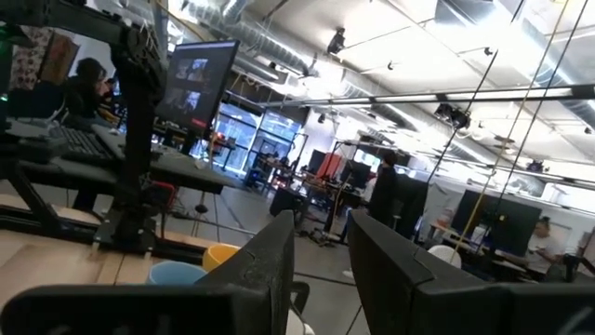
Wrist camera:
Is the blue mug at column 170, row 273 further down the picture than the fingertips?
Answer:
Yes.
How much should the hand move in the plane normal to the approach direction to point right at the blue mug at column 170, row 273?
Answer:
Left 0.180 m, down 0.219 m.
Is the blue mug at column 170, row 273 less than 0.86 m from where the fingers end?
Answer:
Yes.
